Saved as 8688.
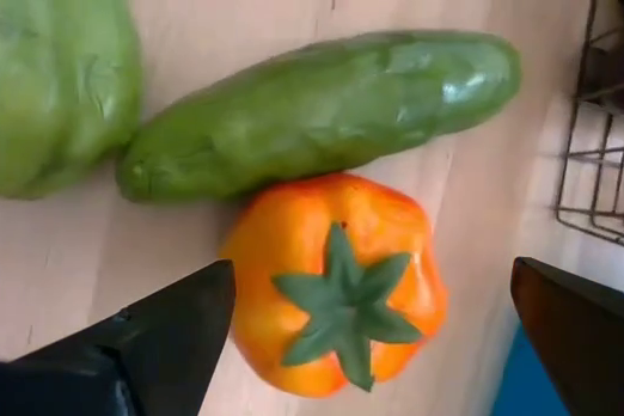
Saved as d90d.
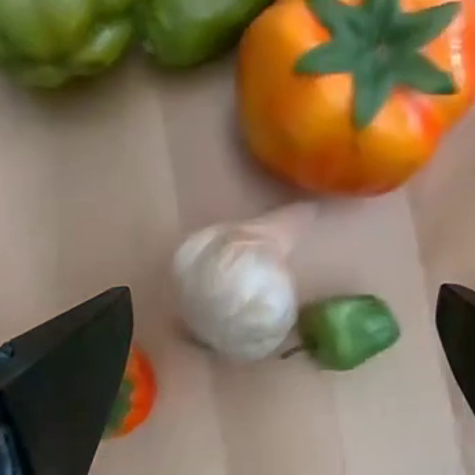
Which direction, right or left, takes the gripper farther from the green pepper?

Right

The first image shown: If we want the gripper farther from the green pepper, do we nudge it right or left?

Right

